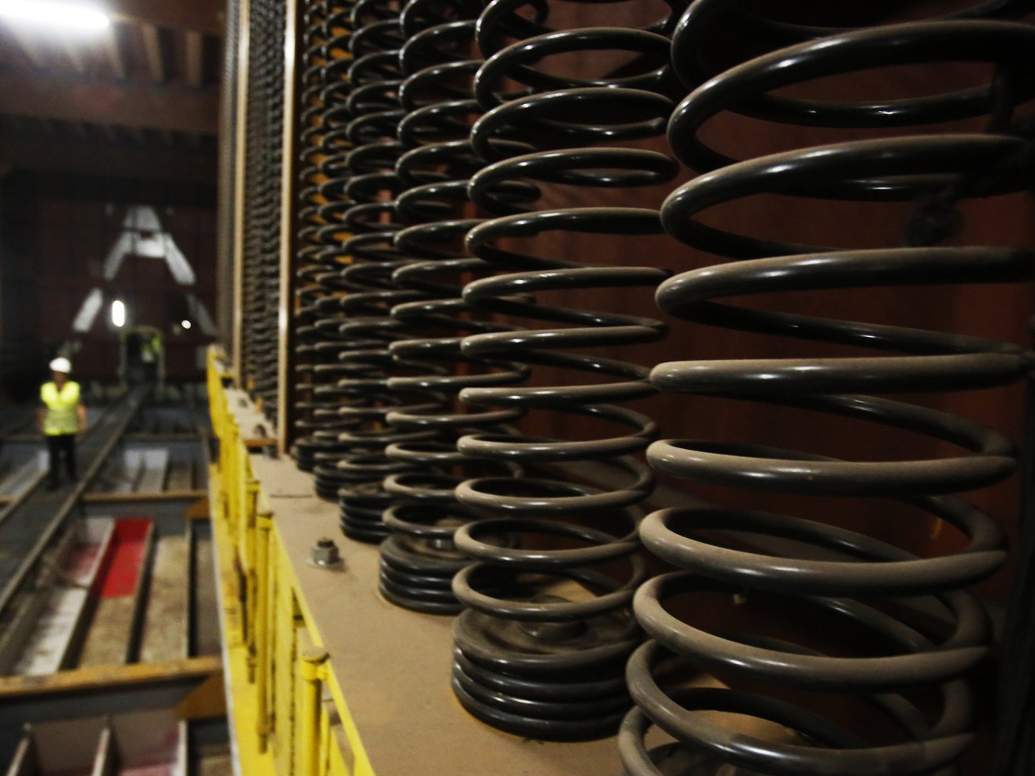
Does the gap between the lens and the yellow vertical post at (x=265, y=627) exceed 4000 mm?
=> No.
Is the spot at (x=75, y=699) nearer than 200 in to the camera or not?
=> Yes.
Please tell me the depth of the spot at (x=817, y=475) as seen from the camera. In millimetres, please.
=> Close to 1315 mm.
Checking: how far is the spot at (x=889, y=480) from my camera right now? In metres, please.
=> I'd say 1.306 m.
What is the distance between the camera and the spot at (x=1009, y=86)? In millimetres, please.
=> Its depth is about 1322 mm.
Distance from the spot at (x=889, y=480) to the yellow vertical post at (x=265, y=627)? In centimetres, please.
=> 188.2 cm or so.
